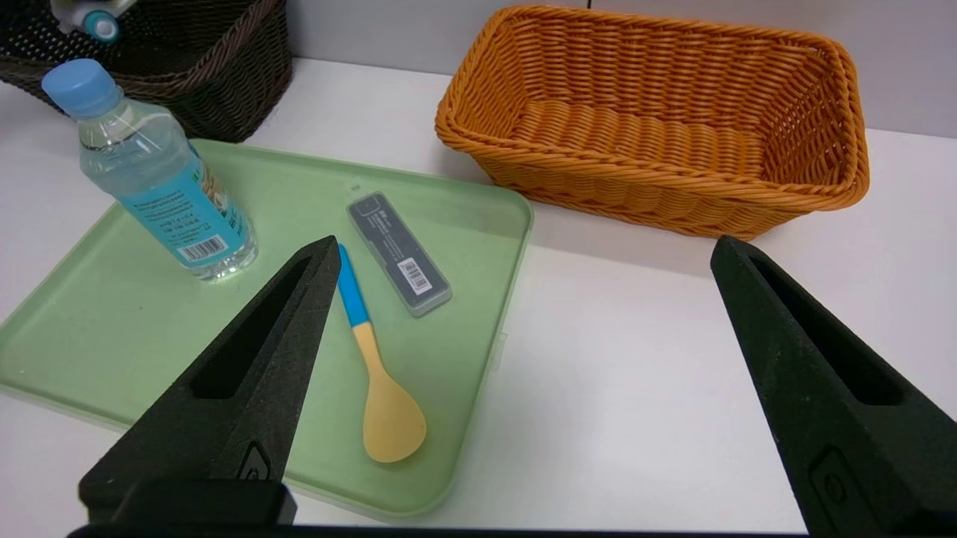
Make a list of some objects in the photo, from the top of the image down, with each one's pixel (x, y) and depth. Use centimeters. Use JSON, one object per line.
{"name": "dark brown wicker basket", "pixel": [220, 66], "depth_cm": 41.1}
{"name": "orange wicker basket", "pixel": [693, 128], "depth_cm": 44.9}
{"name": "clear water bottle", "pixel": [137, 153], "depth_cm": 30.1}
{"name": "gray rectangular box", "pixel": [418, 281], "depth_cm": 36.7}
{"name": "green tray", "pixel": [117, 320], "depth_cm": 38.6}
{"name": "wooden spoon", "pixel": [395, 426], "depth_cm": 31.5}

